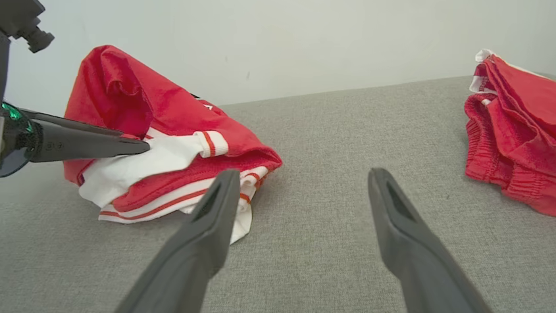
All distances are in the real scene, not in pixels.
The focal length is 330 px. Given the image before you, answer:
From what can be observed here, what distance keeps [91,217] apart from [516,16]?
66.6 cm

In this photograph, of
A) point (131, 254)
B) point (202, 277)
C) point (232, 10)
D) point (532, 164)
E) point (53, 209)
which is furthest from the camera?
point (232, 10)

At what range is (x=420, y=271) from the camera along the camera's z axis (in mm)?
72

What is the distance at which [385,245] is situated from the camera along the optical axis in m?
0.086

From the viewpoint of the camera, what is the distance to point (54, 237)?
28.8cm

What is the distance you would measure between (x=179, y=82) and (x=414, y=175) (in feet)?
1.603

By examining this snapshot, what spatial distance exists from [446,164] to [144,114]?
29.9cm

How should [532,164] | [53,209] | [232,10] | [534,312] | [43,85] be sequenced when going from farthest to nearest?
[43,85] > [232,10] > [53,209] > [532,164] > [534,312]

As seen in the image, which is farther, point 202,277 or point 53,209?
point 53,209

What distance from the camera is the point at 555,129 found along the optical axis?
18.7 centimetres

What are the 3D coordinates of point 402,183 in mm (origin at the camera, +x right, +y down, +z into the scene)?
(102, 23, 257)

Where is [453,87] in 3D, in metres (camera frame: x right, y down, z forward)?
(0.230, -0.090, 0.399)

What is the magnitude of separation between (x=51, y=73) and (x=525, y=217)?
753 millimetres

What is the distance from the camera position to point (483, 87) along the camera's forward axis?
272 mm

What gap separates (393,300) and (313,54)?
0.463m

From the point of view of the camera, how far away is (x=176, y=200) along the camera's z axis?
0.809 ft

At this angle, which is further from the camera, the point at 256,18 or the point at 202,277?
the point at 256,18

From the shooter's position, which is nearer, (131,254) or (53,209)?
(131,254)

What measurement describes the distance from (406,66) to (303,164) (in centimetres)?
37.5

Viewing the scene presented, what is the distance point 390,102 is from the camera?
1.270 ft

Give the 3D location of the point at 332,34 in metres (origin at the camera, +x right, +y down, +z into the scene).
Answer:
(0.095, -0.211, 0.545)

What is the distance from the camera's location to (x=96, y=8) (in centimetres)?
55.8

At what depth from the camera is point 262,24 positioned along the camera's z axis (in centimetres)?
54.7
